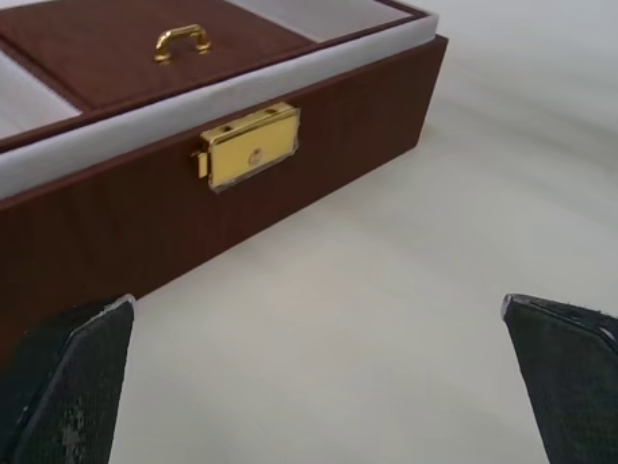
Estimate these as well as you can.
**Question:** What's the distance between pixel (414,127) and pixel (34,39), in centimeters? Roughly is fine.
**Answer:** roughly 16 cm

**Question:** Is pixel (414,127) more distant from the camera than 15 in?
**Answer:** no

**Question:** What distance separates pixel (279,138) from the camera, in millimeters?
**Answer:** roughly 168 mm

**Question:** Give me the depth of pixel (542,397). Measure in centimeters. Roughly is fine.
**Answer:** roughly 9 cm

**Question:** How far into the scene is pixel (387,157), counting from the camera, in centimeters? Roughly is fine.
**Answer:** roughly 24 cm

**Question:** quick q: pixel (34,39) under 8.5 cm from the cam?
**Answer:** no

